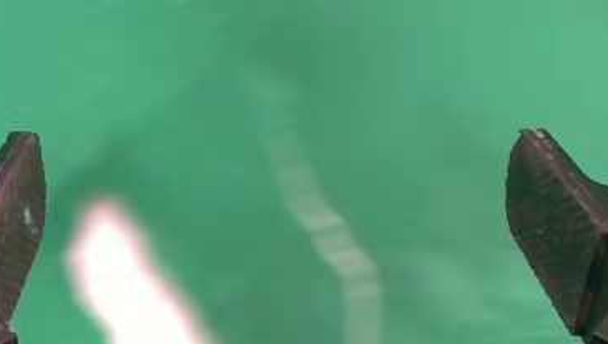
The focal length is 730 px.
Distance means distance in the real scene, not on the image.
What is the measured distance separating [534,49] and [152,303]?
15.5 cm

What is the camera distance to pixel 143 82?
243 mm

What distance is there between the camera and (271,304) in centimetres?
24.1

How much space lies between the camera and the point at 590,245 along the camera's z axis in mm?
127

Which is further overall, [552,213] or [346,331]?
[346,331]

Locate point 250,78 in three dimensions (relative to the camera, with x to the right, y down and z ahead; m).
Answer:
(-0.019, -0.032, 0.246)

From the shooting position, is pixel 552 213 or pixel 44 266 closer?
pixel 552 213

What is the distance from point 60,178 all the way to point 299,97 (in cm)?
8.6

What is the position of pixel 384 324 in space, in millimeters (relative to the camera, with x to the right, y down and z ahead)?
(25, 49, 244)

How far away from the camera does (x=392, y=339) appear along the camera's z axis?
9.60 inches

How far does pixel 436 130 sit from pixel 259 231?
0.225 feet

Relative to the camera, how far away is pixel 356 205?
0.25 m

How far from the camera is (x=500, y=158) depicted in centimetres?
25.0

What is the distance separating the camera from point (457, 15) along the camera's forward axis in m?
0.25

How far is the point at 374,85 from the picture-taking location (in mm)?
249

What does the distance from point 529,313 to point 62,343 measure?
153 mm

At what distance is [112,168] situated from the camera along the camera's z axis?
0.787ft

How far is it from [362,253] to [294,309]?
29 mm

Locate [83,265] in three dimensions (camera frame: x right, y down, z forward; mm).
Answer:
(-73, 31, 237)

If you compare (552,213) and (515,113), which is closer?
(552,213)

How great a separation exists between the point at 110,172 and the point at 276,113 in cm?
6.0
